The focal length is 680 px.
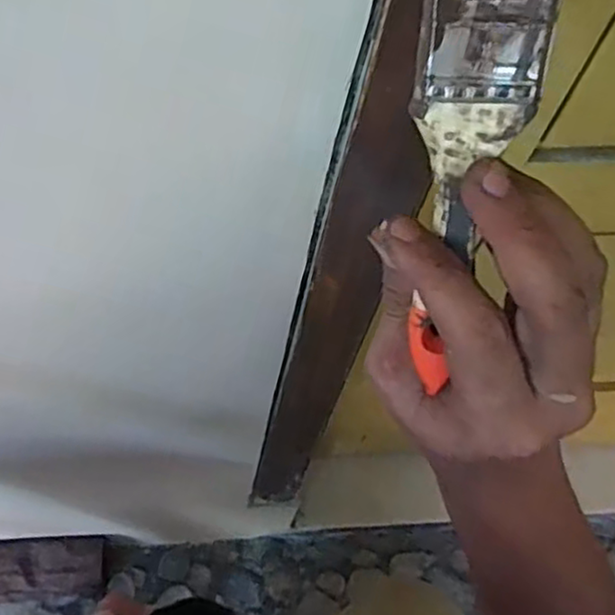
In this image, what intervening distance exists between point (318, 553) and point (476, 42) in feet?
2.396

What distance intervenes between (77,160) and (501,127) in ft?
1.276

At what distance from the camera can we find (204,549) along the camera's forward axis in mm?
803

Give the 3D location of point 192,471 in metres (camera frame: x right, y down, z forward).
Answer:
(-0.107, 0.144, 0.608)

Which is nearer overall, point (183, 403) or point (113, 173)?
point (113, 173)

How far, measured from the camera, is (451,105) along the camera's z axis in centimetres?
20.3

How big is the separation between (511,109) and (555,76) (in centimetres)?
18.1

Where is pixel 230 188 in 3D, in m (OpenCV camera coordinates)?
(-0.067, -0.100, 0.556)

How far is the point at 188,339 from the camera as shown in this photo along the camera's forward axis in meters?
0.574

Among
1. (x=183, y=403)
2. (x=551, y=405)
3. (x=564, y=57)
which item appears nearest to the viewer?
(x=551, y=405)

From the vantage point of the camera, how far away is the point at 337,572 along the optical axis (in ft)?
2.683

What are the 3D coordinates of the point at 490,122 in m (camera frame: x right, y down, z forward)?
(0.052, -0.055, 0.205)

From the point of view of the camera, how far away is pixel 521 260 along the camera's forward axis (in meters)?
0.209

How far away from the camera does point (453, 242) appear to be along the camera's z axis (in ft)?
0.735

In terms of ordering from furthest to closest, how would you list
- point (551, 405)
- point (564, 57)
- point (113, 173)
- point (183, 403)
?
point (183, 403)
point (113, 173)
point (564, 57)
point (551, 405)

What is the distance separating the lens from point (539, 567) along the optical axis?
0.989 feet

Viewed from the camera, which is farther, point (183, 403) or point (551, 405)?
point (183, 403)

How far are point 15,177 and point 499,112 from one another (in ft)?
1.312

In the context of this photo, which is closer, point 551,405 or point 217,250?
point 551,405

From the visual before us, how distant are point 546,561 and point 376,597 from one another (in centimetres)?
38.4

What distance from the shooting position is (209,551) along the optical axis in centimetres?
80.3

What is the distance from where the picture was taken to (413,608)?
2.160 feet

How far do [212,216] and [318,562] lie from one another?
18.20 inches
